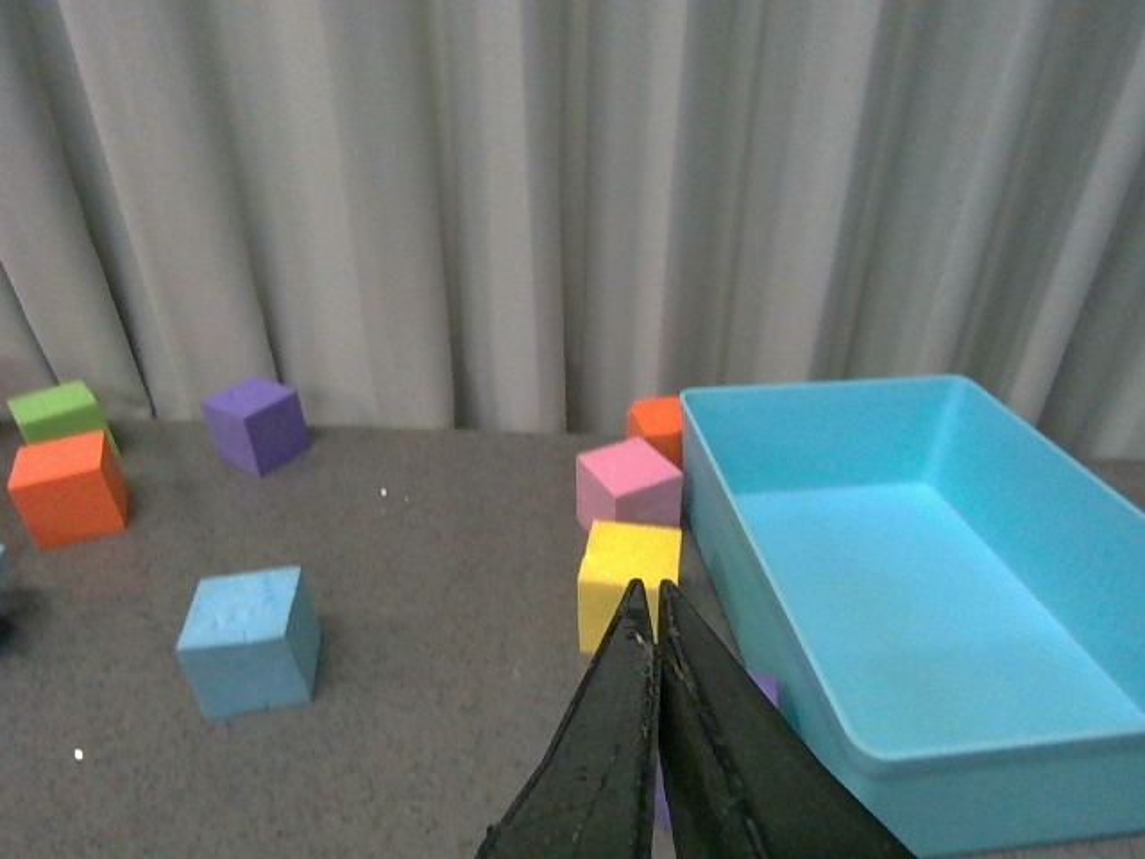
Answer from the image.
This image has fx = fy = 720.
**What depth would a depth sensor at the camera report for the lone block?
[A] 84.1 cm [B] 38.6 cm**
B

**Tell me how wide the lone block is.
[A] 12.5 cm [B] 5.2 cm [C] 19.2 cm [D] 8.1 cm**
D

